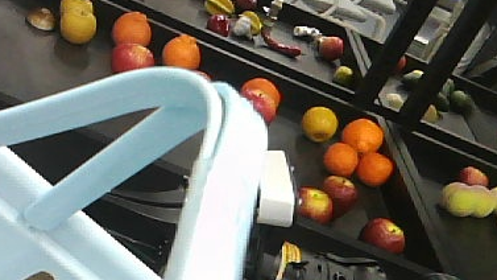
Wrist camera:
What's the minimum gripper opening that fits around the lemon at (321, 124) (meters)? About 0.08 m.
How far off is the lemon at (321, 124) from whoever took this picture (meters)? About 1.50 m.
